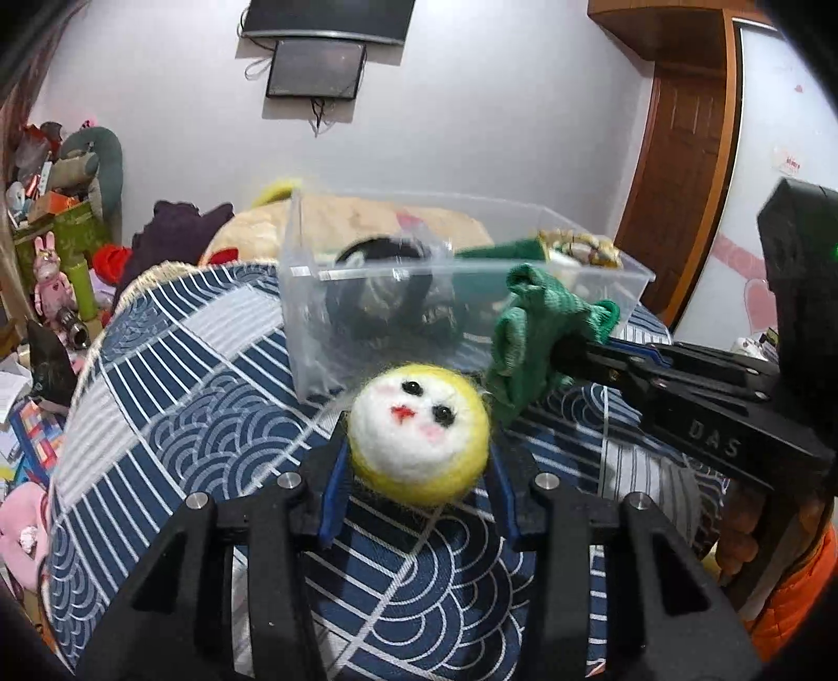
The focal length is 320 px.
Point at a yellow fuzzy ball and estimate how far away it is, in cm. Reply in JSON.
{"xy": [417, 421], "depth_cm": 9.3}
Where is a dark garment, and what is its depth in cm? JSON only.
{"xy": [178, 232], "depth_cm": 52.1}
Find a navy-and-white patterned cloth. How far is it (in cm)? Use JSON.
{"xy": [187, 403], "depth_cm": 14.4}
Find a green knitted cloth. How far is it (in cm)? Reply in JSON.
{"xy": [542, 313], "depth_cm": 13.2}
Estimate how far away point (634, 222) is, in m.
1.756
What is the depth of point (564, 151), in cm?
154.2
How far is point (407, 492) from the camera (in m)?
0.092
